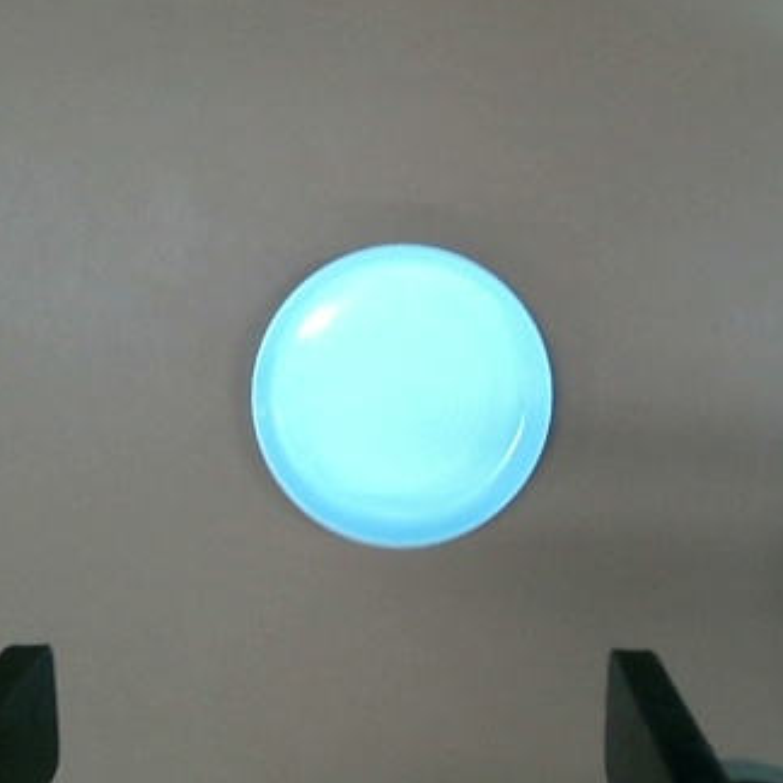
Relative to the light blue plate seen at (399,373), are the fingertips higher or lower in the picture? lower
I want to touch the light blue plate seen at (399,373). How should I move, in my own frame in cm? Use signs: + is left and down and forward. (-1.6, -0.9, +43.0)
